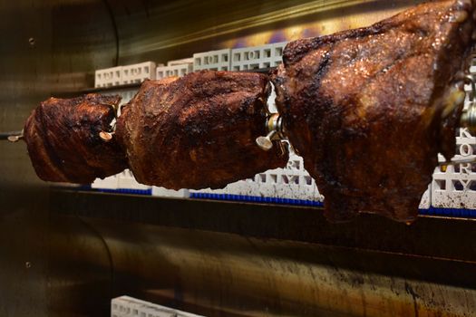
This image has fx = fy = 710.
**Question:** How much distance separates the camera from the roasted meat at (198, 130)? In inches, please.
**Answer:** The roasted meat at (198, 130) is at a depth of 39.5 inches.

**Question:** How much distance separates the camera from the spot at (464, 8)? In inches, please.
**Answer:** The spot at (464, 8) is at a depth of 32.7 inches.

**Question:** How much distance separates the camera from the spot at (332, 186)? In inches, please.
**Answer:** The spot at (332, 186) is at a depth of 35.4 inches.

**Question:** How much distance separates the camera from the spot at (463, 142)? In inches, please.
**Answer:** The spot at (463, 142) is at a depth of 44.5 inches.

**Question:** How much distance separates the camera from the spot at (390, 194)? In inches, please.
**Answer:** The spot at (390, 194) is at a depth of 34.4 inches.

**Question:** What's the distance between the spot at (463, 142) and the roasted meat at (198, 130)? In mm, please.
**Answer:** Between the spot at (463, 142) and the roasted meat at (198, 130), the distance is 435 millimeters.

